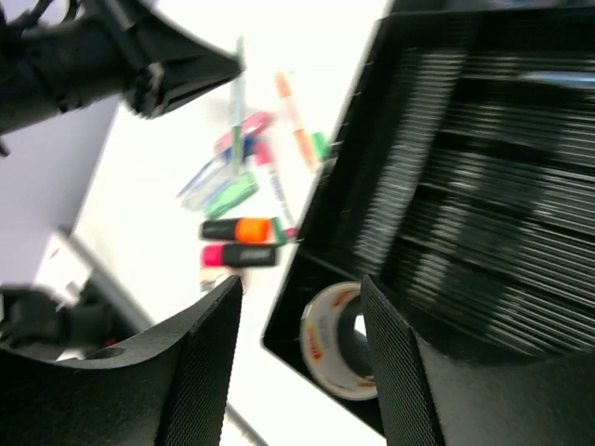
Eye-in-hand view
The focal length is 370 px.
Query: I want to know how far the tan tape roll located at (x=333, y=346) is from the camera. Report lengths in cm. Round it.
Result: Around 31 cm
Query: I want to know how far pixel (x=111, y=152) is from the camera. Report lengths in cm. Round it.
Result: Around 65 cm
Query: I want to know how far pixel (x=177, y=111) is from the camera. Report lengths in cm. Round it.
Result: Around 55 cm
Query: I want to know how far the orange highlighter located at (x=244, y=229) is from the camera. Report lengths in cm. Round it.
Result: Around 40 cm
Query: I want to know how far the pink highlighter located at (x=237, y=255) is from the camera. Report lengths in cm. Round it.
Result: Around 40 cm
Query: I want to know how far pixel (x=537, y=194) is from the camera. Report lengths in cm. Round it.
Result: Around 25 cm
